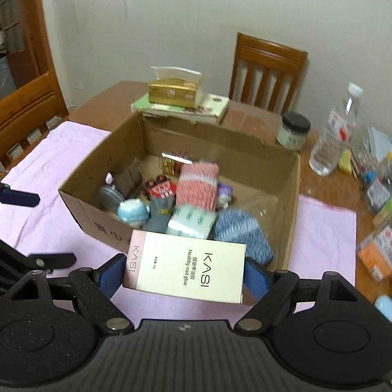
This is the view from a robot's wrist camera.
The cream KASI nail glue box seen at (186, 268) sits 12.1cm from the camera.
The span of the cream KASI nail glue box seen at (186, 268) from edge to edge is 3.4cm.
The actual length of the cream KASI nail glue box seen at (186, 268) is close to 6.7cm.
